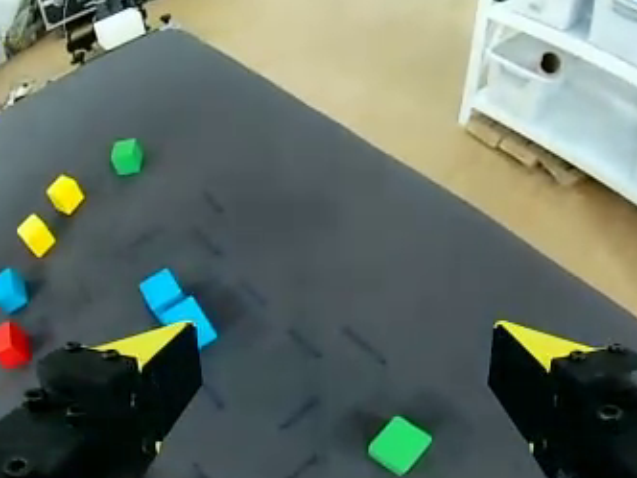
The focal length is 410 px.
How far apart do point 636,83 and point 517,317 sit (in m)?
1.103

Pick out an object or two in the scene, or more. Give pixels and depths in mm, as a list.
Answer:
- green cube (400, 444): 233 mm

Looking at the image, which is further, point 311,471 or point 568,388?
point 311,471

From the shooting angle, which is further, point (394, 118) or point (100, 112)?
point (394, 118)

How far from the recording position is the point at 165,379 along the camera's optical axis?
9.1 centimetres

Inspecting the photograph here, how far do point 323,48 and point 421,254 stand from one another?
198.3 centimetres

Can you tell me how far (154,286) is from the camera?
322 mm

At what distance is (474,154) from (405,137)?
286 millimetres

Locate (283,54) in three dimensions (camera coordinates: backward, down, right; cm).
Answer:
(-203.7, -99.0, -20.9)

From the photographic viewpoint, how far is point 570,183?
1332 mm

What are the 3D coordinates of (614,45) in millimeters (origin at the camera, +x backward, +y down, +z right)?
(-892, -574, 906)

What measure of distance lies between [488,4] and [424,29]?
1.113 meters

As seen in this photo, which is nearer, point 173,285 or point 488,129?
point 173,285

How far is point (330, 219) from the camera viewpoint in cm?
39.4

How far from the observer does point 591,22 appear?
0.910 metres

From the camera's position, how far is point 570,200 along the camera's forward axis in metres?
1.284

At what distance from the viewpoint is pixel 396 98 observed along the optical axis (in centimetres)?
172.6

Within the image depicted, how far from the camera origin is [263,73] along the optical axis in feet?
6.287
